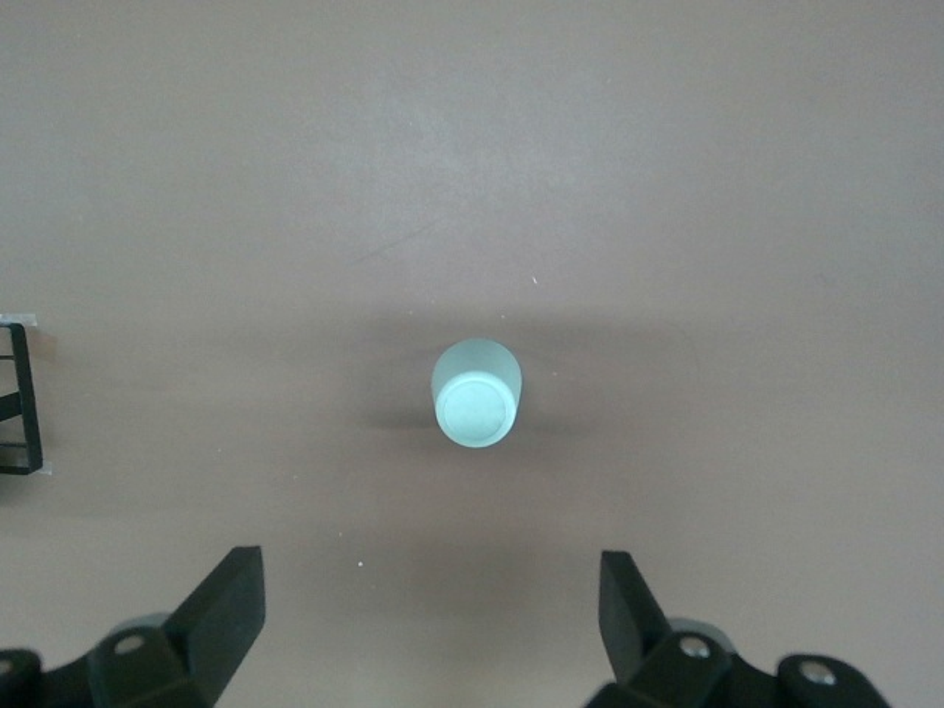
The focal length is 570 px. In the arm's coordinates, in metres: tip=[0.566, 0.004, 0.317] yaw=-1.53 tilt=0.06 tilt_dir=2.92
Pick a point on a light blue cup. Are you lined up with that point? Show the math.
Light blue cup: pixel (477, 375)
Spot straight below the gripper: (462, 382)
Offset right in the image ≈ 0.011 m
Offset up in the image ≈ 0.005 m
Image right, in the arm's axes = (cos(yaw), sin(yaw)) = (cos(-1.53), sin(-1.53)) = (0.041, -0.999)
Image up, in the arm's axes = (-sin(yaw), cos(yaw)) = (0.999, 0.041)
Move = offset right × image right + offset up × image up = 0.011 × (0.041, -0.999) + 0.005 × (0.999, 0.041) = (0.005, -0.011) m
Target = tip + move = (0.566, 0.004) + (0.005, -0.011) = (0.571, -0.007) m
Length of the move = √(0.005² + (-0.011)²) = 0.012 m
Lined up (within 0.02 m)? 0.012 < 0.02, so yes
